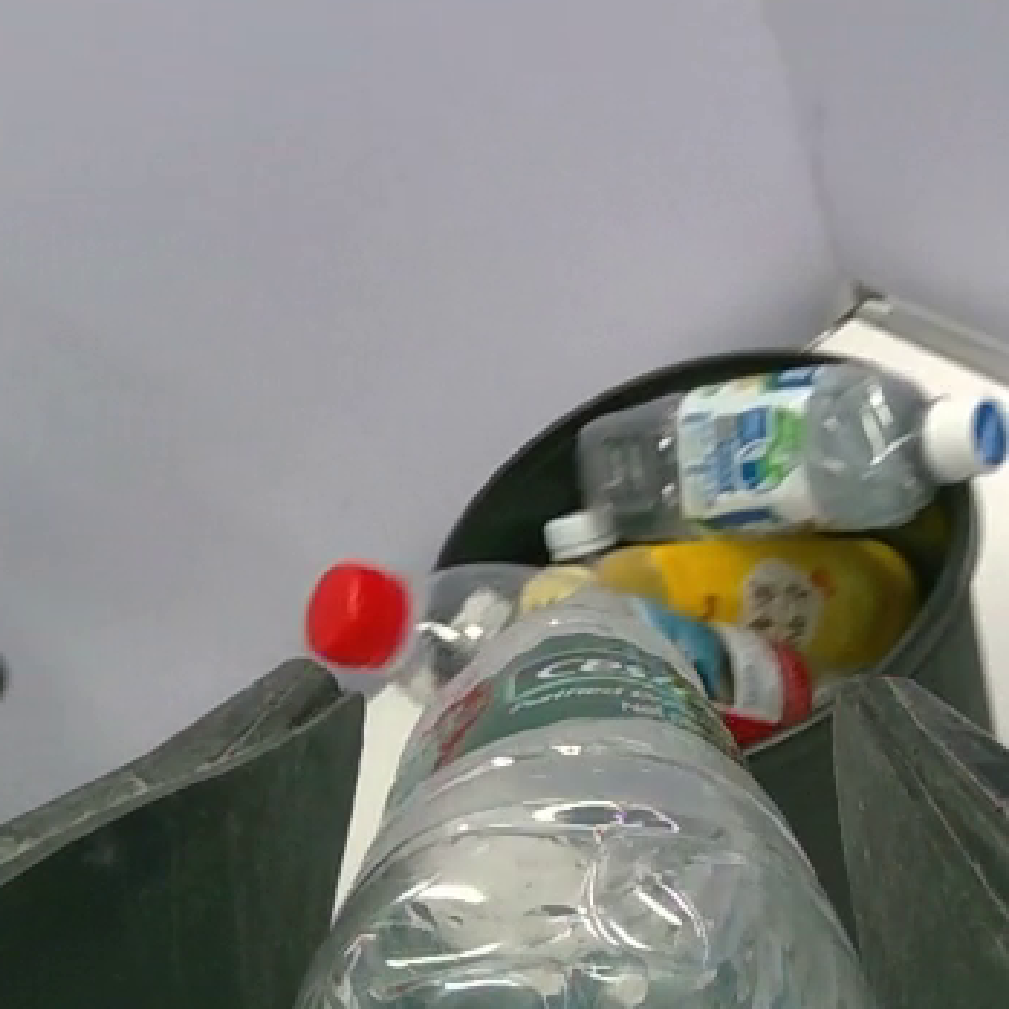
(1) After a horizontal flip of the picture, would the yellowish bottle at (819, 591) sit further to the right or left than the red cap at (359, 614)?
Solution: left
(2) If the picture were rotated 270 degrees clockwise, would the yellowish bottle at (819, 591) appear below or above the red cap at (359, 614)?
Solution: above
